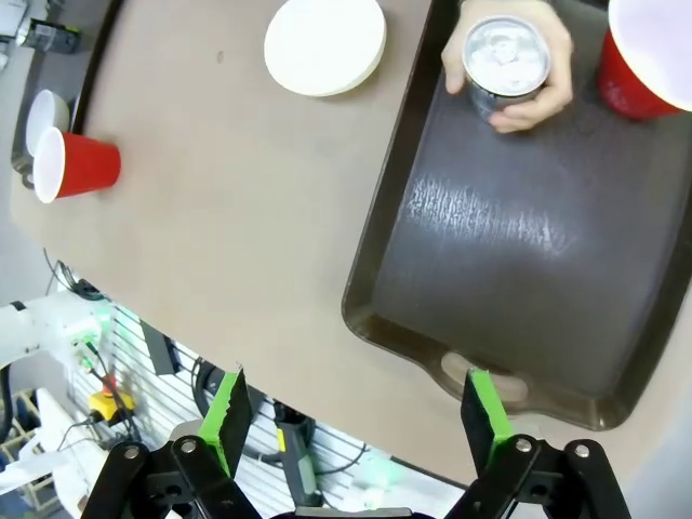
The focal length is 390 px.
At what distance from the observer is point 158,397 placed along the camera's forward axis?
0.718 meters

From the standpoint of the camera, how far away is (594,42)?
0.829 ft

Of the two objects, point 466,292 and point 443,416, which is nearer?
point 466,292

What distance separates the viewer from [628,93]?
202 mm

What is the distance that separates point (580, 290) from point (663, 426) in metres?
0.183

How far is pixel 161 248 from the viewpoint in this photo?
457 millimetres

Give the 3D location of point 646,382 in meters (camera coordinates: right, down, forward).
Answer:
(0.258, 0.099, 0.258)

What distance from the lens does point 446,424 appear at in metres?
0.357

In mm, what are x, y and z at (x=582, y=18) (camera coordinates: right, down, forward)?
(209, -221, 252)

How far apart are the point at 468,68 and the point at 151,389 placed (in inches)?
31.42

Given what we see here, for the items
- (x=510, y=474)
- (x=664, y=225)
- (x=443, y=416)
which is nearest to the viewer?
(x=510, y=474)

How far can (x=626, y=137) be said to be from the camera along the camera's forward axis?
0.848 feet

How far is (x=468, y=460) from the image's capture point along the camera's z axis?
1.160 ft

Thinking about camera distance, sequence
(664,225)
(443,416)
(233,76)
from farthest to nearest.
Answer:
1. (233,76)
2. (443,416)
3. (664,225)

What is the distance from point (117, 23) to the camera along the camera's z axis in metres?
0.452

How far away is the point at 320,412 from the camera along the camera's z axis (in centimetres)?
40.6

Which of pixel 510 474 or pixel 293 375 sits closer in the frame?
pixel 510 474

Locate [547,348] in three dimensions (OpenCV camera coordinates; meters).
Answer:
(0.176, 0.071, 0.309)

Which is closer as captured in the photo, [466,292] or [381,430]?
[466,292]

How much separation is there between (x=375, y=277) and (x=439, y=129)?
144 millimetres

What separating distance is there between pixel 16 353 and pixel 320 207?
2.313 feet

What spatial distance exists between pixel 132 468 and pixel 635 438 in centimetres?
41.6

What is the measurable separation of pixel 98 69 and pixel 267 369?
52.5cm
